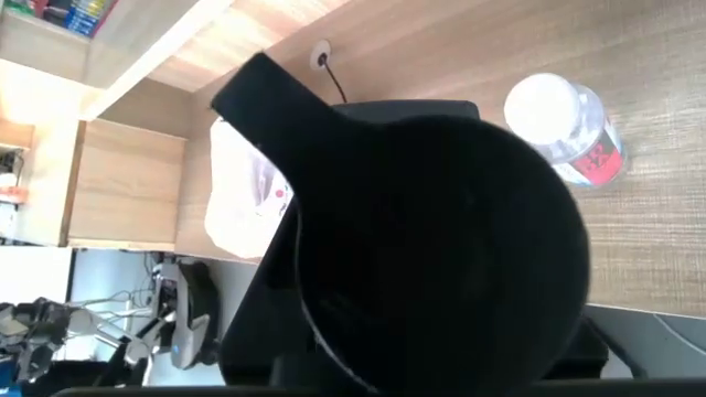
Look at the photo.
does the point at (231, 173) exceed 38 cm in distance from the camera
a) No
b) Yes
b
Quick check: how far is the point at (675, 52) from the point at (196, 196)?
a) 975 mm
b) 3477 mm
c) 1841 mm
a
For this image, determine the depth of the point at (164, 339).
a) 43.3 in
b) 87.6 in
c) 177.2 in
b
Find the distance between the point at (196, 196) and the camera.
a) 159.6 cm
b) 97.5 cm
b
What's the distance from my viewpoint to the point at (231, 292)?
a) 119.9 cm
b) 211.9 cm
b
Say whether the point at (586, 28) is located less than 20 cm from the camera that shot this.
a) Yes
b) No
b
